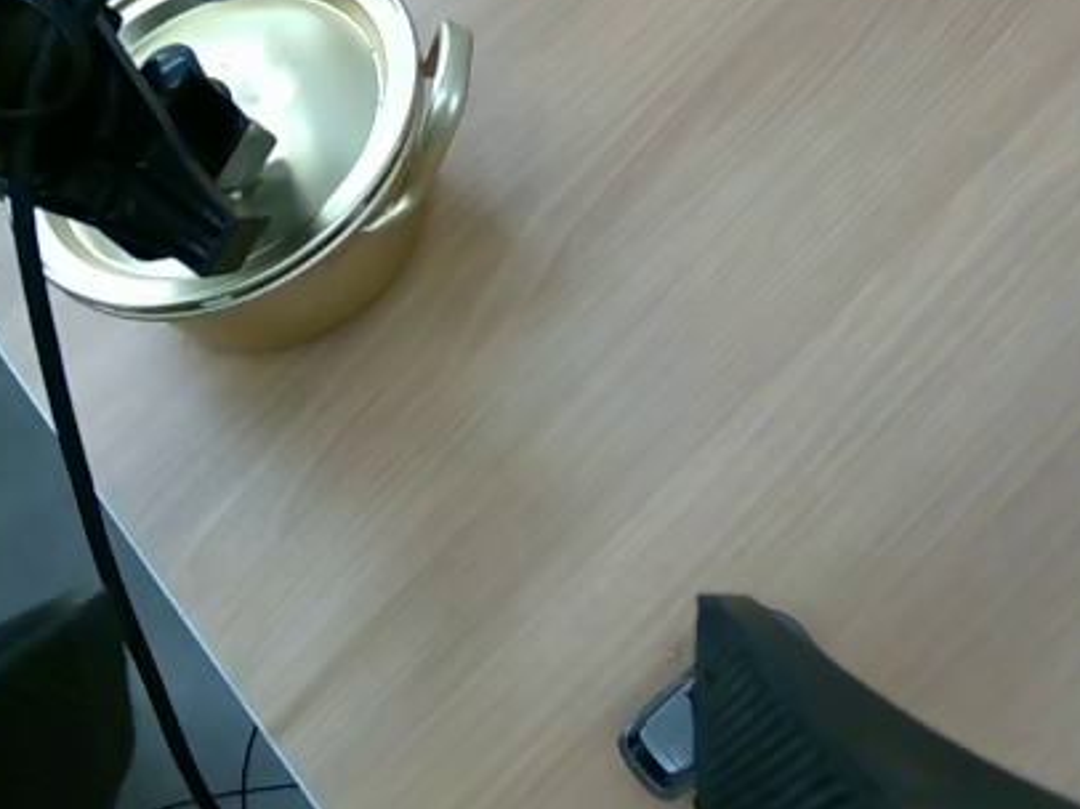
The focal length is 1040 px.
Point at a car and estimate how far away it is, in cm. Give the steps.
Pixel: (653, 738)
Edges: (654, 796), (657, 695)
Apparent span = sqrt((657 - 654)^2 + (796 - 695)^2) = 101 px
True span: about 2.9 cm
Depth = focal length * true span / apparent span = 1040 * 2.9 / 101 = 29.9 cm
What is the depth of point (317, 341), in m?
0.421
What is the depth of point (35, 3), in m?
0.232
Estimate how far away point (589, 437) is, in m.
0.374
